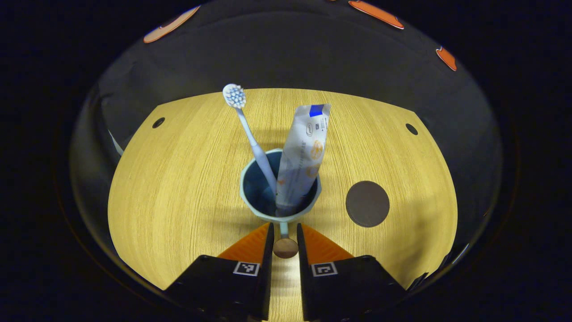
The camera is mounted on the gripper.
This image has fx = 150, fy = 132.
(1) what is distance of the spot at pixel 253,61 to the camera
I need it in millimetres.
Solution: 273 millimeters
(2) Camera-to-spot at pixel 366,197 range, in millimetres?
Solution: 250 millimeters
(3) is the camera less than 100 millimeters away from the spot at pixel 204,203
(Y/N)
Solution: N
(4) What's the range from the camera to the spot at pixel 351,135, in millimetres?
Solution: 331 millimeters
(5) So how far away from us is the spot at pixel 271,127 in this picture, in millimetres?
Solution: 335 millimeters
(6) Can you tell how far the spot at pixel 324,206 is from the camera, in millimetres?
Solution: 246 millimeters
